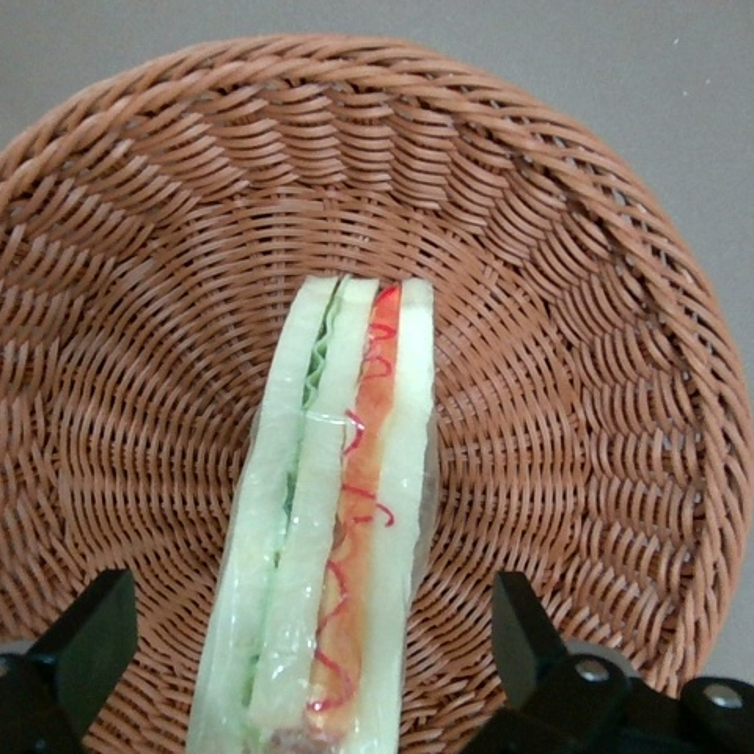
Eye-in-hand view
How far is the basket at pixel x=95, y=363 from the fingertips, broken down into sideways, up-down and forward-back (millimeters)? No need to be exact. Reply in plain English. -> 94 mm to the left, 47 mm up and 87 mm forward in the gripper frame.
